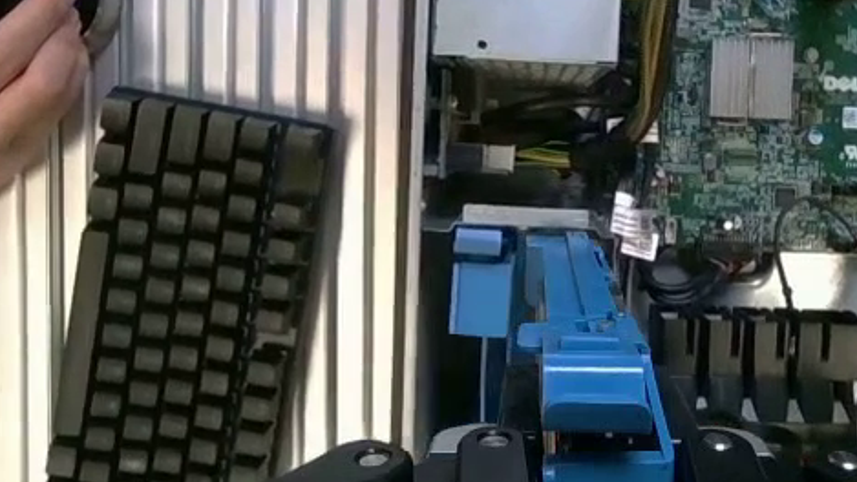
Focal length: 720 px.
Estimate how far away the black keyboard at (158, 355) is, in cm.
38.1
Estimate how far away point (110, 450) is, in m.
0.388
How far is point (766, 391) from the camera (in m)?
0.320
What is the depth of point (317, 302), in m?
0.414
